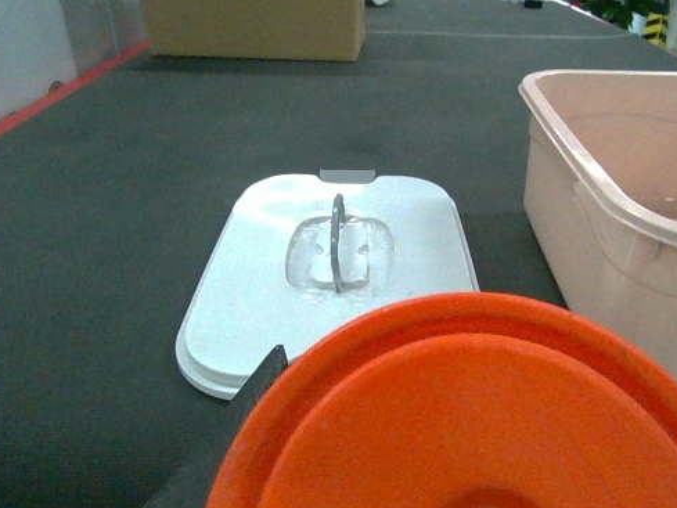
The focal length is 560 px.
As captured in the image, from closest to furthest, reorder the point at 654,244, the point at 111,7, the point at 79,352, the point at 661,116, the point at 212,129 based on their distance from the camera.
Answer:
the point at 654,244 < the point at 79,352 < the point at 661,116 < the point at 212,129 < the point at 111,7

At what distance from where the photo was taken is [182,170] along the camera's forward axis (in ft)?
2.341

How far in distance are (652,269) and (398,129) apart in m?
0.579

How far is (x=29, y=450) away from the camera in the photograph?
36.2 cm

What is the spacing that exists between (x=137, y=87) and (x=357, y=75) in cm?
41.6

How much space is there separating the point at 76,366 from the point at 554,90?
48.9cm

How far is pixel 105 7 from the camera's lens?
1.233 meters

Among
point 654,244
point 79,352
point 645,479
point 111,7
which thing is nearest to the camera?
point 645,479

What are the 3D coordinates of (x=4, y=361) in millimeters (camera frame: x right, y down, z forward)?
(-245, 80, 423)

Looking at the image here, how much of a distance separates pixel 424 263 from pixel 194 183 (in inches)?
12.83

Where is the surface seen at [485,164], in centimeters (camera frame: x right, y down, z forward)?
(19.3, -11.9, 72.3)

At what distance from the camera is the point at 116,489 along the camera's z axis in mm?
342

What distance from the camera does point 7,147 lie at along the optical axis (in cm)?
78.9

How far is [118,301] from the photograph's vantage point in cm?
48.4

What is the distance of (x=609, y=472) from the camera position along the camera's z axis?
0.226ft

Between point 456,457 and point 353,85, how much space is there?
1.029 meters

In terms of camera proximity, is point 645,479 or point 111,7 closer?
point 645,479

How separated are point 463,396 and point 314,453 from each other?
0.84 inches

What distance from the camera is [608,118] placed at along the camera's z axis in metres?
0.544

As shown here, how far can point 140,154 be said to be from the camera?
2.511 ft

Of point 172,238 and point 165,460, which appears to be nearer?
point 165,460

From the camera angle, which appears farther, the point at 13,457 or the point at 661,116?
the point at 661,116

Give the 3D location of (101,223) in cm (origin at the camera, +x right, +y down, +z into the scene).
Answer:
(-24.9, -3.2, 59.9)
